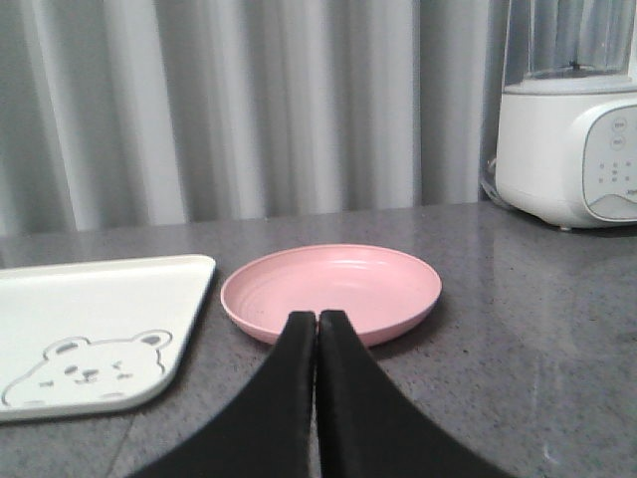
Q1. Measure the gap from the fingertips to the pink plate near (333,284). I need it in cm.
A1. 38.2cm

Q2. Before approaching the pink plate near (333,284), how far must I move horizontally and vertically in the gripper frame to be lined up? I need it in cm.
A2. 1.9cm right and 16.6cm down

